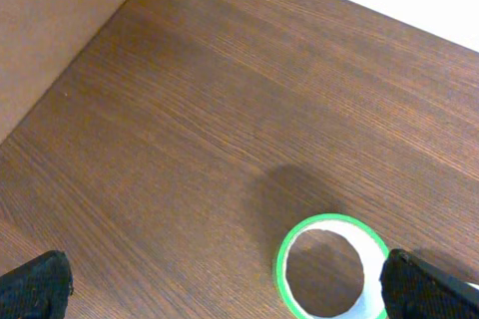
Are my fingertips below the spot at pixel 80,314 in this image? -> No.
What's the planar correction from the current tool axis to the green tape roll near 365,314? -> Right by 107 mm, down by 152 mm.
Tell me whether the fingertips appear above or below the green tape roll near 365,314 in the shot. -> Above.
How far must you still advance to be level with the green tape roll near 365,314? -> 98 mm.
